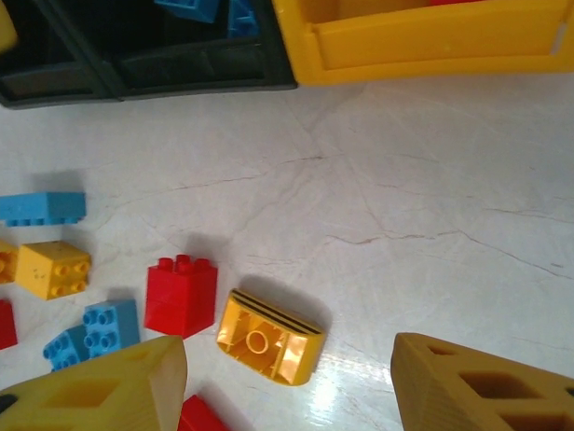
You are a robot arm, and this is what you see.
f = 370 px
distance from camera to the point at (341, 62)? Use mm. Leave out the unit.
166
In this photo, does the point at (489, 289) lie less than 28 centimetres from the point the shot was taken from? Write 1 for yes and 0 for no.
1
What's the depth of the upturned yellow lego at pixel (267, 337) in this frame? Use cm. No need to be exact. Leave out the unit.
20
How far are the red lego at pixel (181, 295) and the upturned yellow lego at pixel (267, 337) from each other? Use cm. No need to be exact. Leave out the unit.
6
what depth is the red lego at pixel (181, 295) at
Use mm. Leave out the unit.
212
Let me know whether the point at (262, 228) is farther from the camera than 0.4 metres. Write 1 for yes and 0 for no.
0
